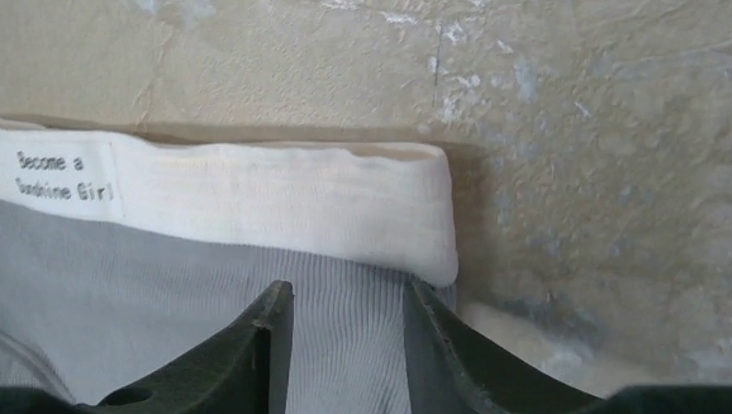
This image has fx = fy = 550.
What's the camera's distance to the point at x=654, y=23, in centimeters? 11.5 centimeters
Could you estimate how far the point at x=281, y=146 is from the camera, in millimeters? 164 millimeters
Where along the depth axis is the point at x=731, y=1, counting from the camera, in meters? 0.108 meters
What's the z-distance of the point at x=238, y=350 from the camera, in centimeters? 9.2 centimeters
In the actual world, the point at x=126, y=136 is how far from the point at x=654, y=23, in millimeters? 160 millimeters
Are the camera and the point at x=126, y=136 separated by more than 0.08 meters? Yes
